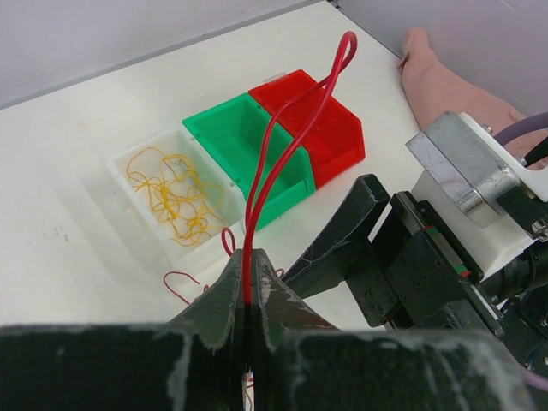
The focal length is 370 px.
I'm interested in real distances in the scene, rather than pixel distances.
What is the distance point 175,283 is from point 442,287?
0.360 meters

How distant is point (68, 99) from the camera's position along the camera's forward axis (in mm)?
588

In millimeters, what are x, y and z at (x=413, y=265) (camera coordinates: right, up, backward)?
(74, -32, -201)

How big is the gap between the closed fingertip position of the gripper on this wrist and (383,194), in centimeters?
9.3

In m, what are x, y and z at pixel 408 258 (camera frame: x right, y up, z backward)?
(0.072, -0.028, -0.204)

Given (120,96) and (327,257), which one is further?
(120,96)

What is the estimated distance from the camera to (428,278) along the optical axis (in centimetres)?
19.3

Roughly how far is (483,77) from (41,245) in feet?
2.933

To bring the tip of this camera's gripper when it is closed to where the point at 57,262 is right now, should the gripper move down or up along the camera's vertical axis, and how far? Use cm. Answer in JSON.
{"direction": "down", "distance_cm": 5.3}

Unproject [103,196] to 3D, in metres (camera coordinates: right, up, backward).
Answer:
(-0.243, 0.013, -0.512)

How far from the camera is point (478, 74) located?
823 millimetres

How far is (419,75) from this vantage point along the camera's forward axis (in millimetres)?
753

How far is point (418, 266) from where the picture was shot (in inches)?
7.78

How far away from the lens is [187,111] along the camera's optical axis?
2.061 feet

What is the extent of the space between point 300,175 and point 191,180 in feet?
0.527

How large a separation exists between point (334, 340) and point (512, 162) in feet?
0.468

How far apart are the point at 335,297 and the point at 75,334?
50.1 centimetres

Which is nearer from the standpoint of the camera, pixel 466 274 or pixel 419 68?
pixel 466 274

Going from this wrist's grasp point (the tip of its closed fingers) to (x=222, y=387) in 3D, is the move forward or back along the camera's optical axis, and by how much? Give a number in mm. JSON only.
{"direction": "back", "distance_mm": 96}

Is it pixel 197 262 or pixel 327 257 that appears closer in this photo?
pixel 327 257

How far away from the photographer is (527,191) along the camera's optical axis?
14.4 cm

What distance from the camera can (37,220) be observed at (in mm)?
473

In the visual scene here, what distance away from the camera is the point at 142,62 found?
0.669 m

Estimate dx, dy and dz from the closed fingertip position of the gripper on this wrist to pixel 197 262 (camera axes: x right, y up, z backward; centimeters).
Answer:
(-8.7, -5.2, -31.2)

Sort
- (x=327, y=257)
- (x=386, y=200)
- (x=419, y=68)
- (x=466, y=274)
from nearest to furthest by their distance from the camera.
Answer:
(x=466, y=274), (x=386, y=200), (x=327, y=257), (x=419, y=68)

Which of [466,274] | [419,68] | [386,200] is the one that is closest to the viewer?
[466,274]

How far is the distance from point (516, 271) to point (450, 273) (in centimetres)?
6.5
